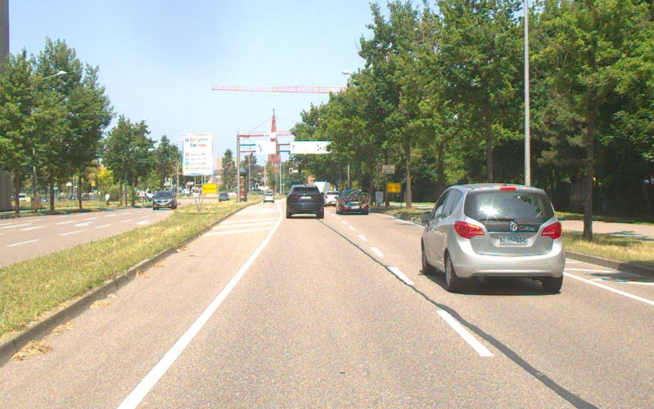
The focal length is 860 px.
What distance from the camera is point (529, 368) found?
7.41 m

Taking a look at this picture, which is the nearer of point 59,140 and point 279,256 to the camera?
point 279,256

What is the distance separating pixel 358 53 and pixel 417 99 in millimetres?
12620

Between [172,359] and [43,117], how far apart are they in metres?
55.6

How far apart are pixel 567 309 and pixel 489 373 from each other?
4094mm

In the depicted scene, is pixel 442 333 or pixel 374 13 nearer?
pixel 442 333

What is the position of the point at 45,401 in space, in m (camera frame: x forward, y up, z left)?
(6.26, -1.35, 2.03)

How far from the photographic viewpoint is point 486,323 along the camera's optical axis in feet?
32.4

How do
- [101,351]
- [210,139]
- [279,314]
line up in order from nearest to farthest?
[101,351], [279,314], [210,139]

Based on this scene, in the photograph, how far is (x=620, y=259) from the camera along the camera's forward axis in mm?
16993

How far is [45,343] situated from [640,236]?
1904 cm

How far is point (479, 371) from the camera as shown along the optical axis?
7310mm

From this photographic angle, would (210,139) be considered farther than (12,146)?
No

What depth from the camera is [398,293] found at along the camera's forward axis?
40.8ft

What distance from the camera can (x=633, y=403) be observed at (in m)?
6.24

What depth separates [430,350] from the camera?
8.06 m

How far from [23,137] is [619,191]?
39.2 m

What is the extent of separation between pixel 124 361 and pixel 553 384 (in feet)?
12.0

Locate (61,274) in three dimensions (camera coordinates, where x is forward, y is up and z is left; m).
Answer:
(12.63, -0.97, 3.87)

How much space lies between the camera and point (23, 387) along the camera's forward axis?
6.51 metres

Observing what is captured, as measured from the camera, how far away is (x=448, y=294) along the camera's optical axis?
490 inches

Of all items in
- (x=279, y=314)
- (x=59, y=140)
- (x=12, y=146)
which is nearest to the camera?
(x=279, y=314)

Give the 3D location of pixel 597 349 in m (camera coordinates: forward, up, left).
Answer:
(8.29, -1.33, -2.60)
